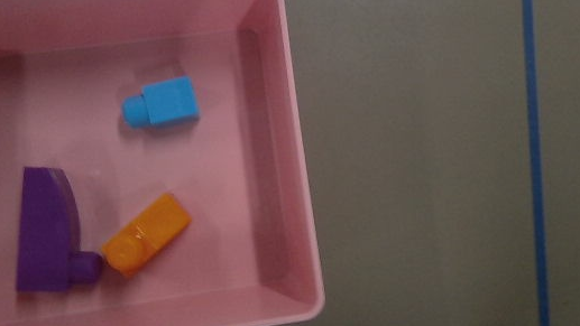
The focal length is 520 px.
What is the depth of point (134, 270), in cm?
39.3
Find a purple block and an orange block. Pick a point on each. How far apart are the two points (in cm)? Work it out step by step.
Purple block: at (44, 244), depth: about 39.5 cm
Orange block: at (148, 232), depth: about 39.7 cm
Difference in the image plane: about 7.9 cm
Depth difference = 39.7 - 39.5 = 0.2 cm
Total distance = sqrt(difference in the image plane^2 + depth difference^2) = sqrt(7.9^2 + 0.2^2) = 7.9 cm
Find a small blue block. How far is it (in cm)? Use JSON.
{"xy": [162, 103], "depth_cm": 40.9}
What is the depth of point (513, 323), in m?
0.456
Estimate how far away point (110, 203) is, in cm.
43.2
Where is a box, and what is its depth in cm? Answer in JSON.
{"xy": [298, 170], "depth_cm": 35.1}
